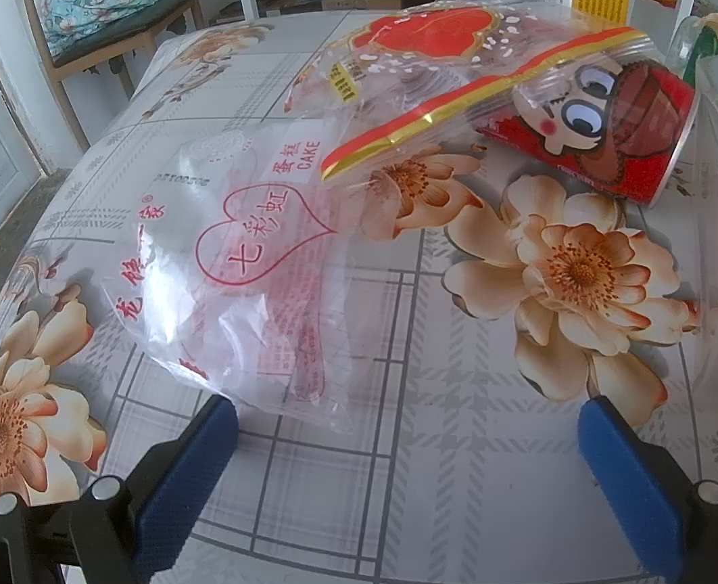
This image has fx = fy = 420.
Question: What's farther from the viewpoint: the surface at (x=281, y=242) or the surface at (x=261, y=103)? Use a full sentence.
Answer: From the camera's viewpoint, the farther of the surface at (x=281, y=242) and the surface at (x=261, y=103) is the surface at (x=261, y=103).

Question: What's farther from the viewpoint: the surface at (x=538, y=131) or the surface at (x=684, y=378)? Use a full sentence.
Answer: From the camera's viewpoint, the farther of the surface at (x=538, y=131) and the surface at (x=684, y=378) is the surface at (x=538, y=131).

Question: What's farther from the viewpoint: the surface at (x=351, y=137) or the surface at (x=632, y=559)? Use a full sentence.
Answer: From the camera's viewpoint, the farther of the surface at (x=351, y=137) and the surface at (x=632, y=559) is the surface at (x=351, y=137).

